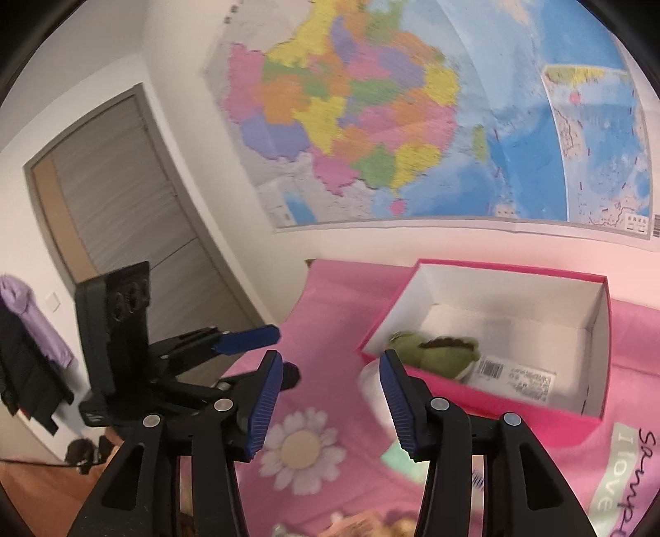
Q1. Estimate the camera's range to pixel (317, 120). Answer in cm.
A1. about 38.9 cm

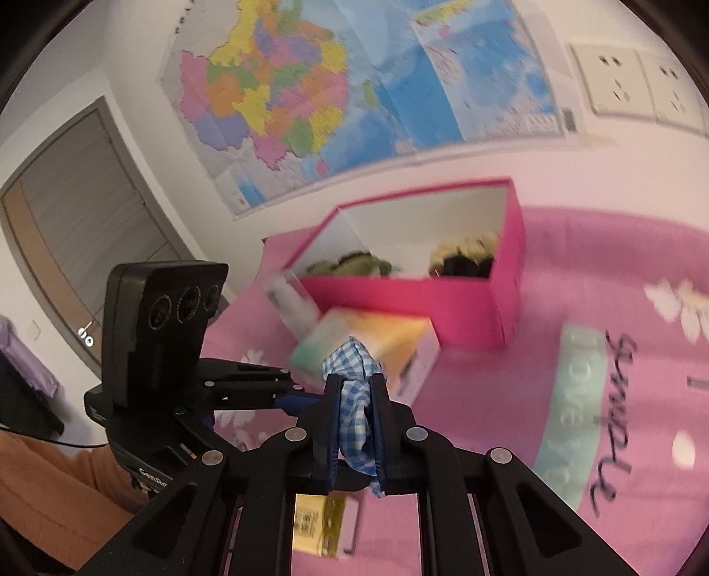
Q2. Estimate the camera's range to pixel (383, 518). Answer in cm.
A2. about 16.7 cm

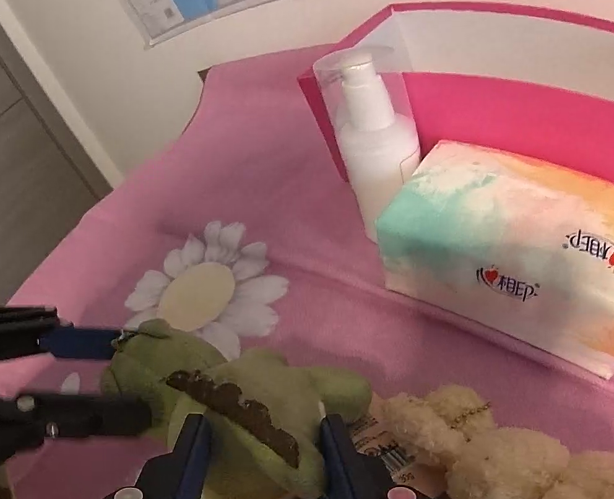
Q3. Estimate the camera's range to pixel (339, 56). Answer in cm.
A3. about 18.3 cm

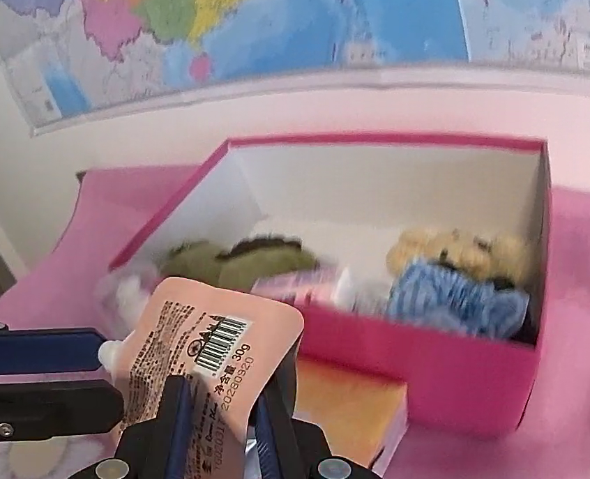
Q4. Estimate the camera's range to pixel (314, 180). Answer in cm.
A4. about 38.4 cm

